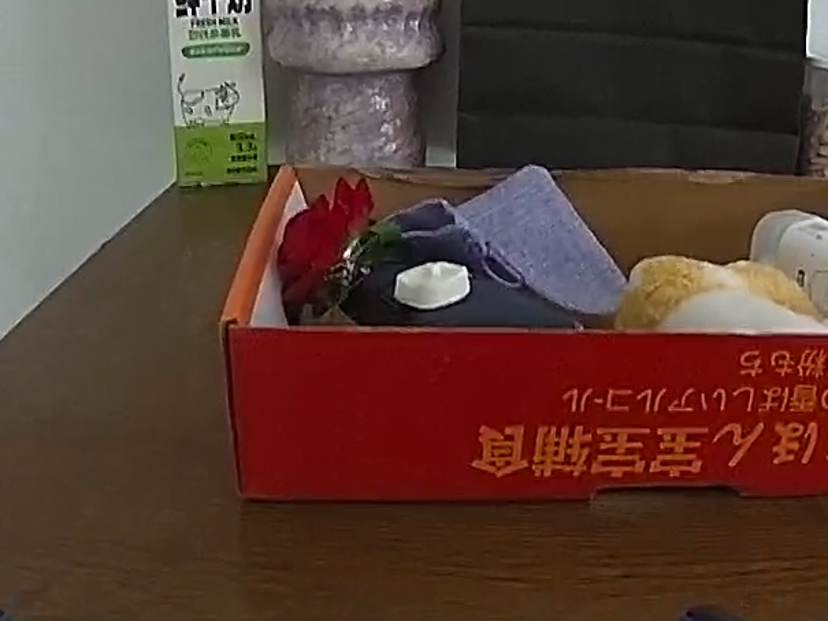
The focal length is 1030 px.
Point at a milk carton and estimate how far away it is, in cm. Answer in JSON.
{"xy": [216, 38], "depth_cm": 75.3}
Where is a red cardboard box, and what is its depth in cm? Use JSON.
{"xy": [631, 415], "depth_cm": 35.4}
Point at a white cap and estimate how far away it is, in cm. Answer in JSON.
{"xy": [440, 292], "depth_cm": 38.1}
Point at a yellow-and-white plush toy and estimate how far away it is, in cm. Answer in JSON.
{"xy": [720, 292], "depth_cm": 39.8}
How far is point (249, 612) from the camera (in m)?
0.32
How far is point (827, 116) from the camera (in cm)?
68.6
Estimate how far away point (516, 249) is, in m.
0.53
